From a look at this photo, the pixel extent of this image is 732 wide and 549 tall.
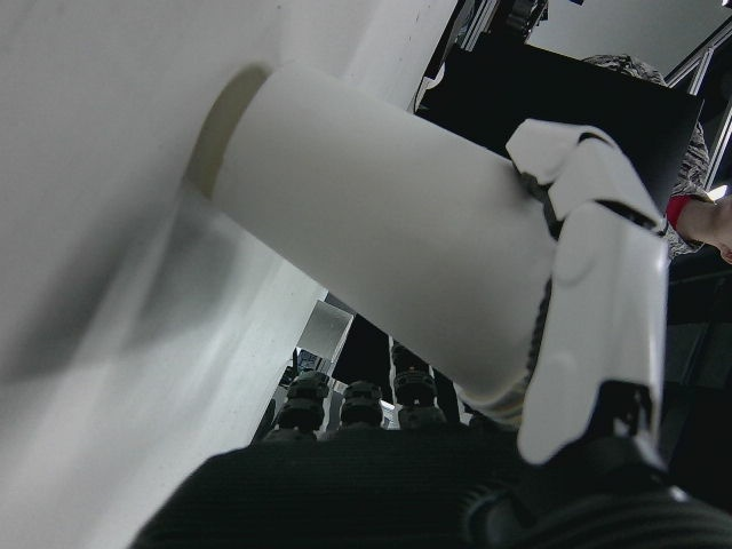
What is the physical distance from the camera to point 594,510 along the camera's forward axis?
6.2 centimetres

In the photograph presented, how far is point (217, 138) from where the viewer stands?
0.15 meters

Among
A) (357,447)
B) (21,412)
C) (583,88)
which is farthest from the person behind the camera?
(583,88)

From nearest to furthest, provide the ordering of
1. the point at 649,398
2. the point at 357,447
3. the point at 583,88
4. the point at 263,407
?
the point at 649,398 < the point at 357,447 < the point at 263,407 < the point at 583,88

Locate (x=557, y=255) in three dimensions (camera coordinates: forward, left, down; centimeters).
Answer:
(8.5, -3.0, -0.4)

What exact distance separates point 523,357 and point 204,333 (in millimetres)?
142

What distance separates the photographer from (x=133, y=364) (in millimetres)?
167

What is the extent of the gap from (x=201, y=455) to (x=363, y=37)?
0.24 meters

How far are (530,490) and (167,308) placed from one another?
0.446 feet

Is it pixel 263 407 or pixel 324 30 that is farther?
pixel 263 407

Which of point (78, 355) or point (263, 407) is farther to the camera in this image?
point (263, 407)

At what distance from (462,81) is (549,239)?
67.5 cm

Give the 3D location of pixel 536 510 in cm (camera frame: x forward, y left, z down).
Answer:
(6.9, -2.2, 3.0)

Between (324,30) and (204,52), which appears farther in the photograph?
(324,30)

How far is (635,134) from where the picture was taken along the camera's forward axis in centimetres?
69.4

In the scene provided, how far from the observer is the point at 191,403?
0.801 ft

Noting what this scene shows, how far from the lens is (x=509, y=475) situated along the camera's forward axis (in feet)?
0.27

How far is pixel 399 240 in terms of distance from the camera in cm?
12.4

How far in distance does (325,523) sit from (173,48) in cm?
10.3

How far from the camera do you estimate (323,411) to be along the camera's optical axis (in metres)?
0.16

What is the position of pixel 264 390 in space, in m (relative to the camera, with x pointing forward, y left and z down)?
(0.410, 0.080, 0.087)

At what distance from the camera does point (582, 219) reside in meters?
0.08

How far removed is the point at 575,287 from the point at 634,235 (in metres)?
0.01
